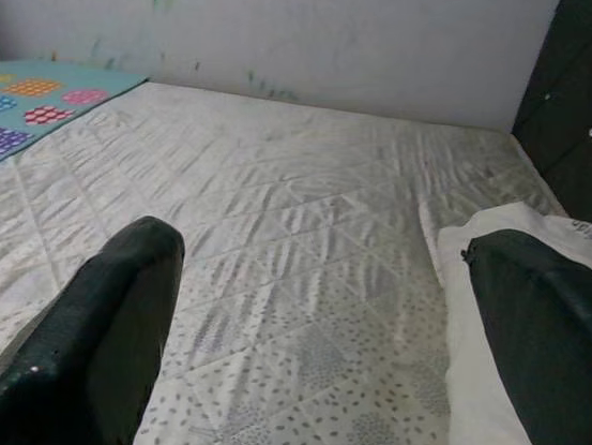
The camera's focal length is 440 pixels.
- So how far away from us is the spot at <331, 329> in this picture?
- 612 mm
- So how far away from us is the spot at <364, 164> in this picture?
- 1037 mm
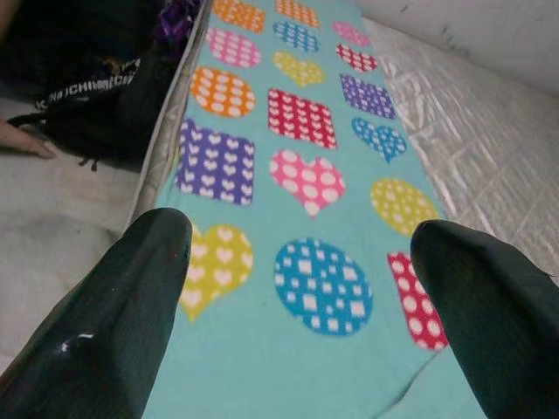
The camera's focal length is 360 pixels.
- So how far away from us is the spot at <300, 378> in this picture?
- 354 mm
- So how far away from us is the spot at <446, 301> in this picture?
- 86 mm
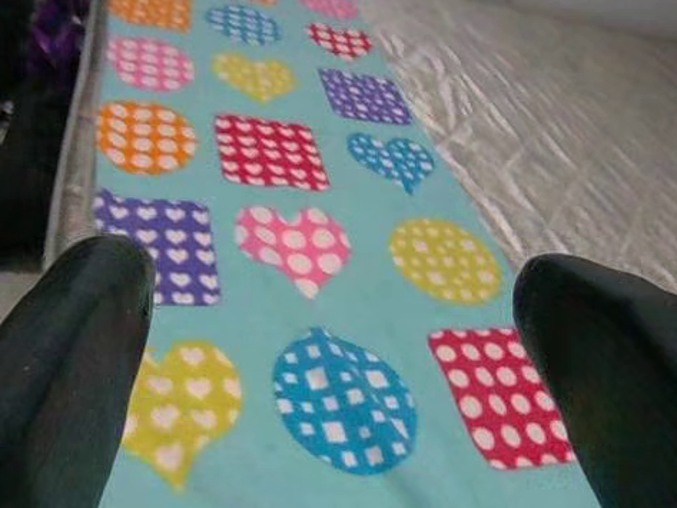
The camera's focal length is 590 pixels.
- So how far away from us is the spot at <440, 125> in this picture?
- 910 mm
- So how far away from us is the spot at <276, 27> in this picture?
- 968 mm
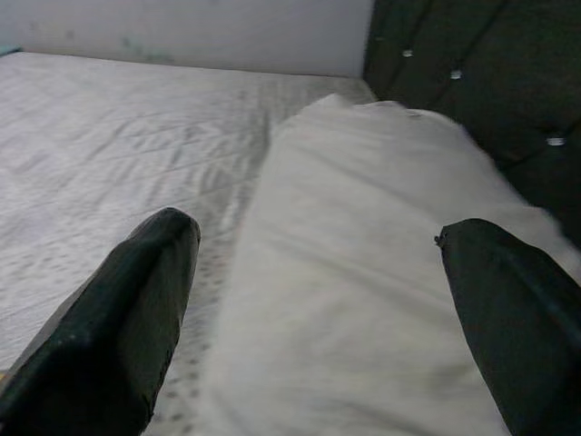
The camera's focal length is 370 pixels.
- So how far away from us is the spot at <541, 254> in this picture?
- 75 mm
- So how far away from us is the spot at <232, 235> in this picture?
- 528 mm
